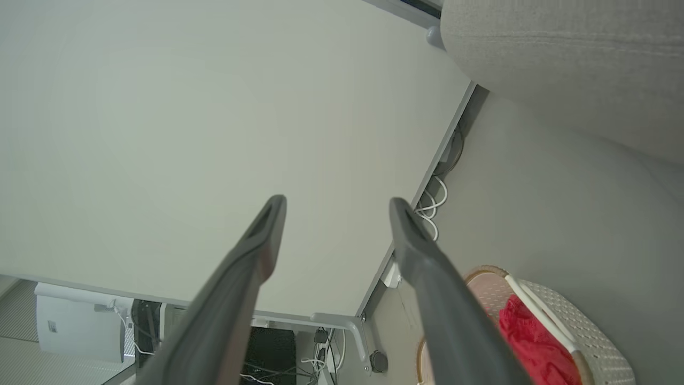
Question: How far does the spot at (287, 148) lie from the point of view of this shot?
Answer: The depth of the spot at (287, 148) is 67.1 cm.

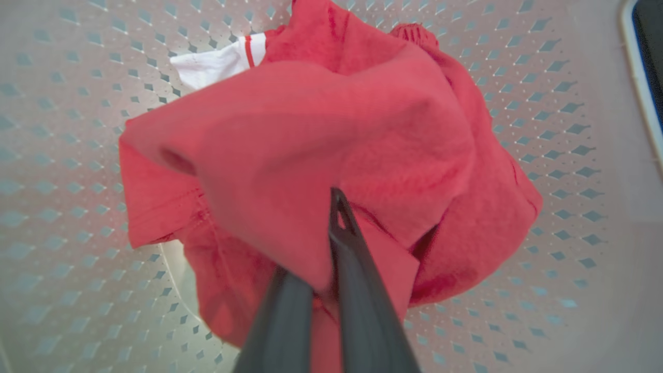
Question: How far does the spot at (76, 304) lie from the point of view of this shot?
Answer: The depth of the spot at (76, 304) is 12.1 cm.

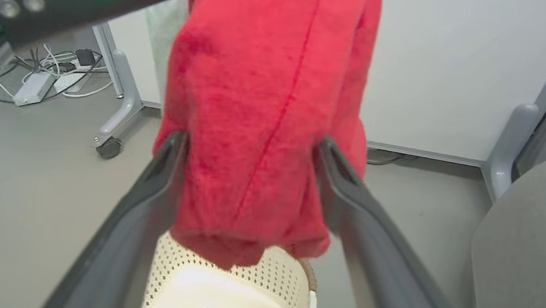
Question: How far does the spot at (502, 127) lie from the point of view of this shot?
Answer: The depth of the spot at (502, 127) is 65.2 cm.

